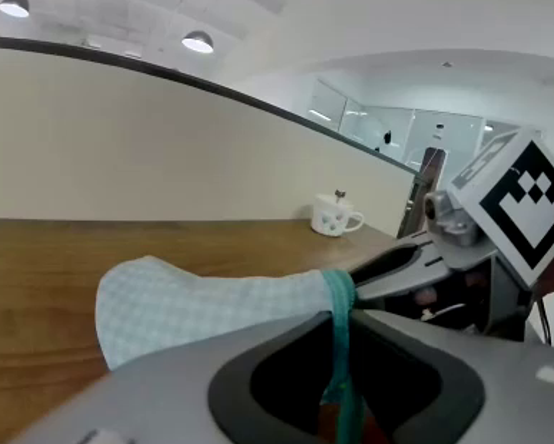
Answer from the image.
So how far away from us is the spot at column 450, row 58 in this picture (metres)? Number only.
1.323
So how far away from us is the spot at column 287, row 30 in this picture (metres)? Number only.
3.152
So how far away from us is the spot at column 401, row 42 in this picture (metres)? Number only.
1.637
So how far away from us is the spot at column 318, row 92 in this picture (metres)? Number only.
3.761
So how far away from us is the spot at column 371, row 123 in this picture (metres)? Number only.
4.086
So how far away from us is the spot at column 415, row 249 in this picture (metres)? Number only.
0.146
